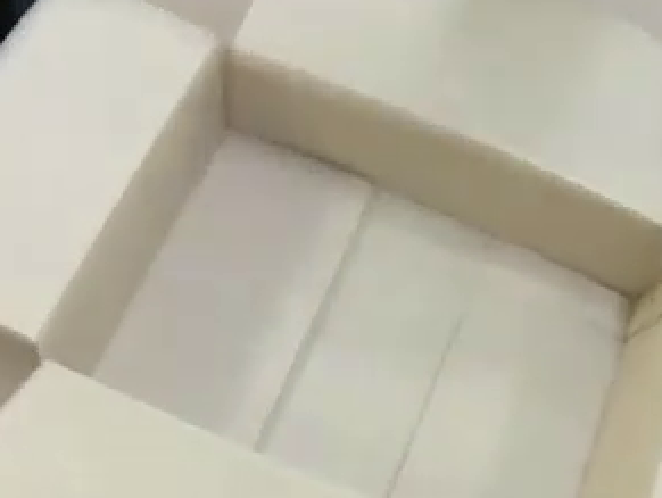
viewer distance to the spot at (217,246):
58.9 cm.
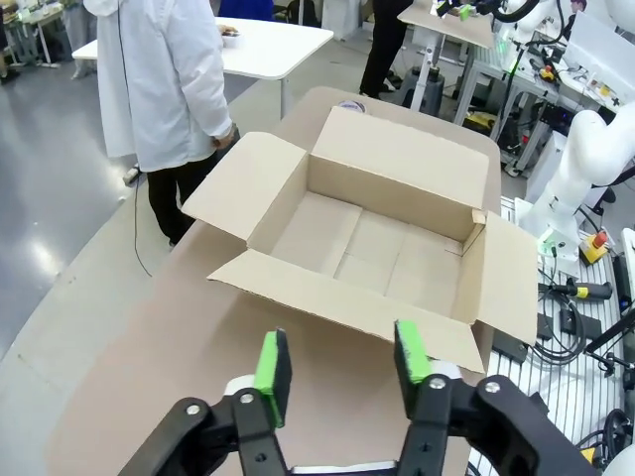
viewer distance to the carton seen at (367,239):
68.3 cm.
